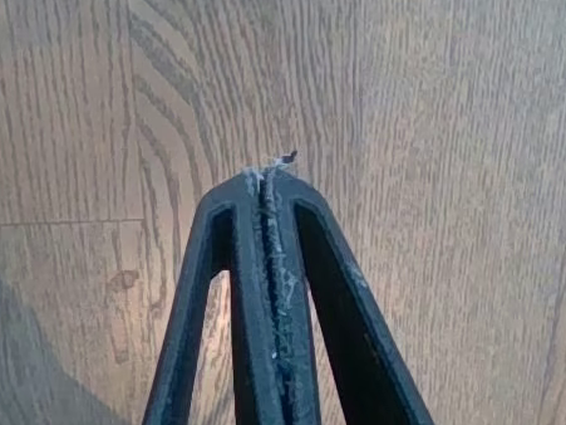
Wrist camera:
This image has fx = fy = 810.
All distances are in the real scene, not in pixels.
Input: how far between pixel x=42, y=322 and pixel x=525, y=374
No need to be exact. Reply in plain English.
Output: roughly 0.31 m
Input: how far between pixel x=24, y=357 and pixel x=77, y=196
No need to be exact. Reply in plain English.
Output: roughly 0.12 m
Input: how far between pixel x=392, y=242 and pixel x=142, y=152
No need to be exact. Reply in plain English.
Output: roughly 0.15 m
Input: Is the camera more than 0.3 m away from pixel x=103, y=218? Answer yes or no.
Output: yes
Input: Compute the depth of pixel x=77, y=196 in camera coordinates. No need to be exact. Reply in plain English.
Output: Its depth is about 0.46 m.
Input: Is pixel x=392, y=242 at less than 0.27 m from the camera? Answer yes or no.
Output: no
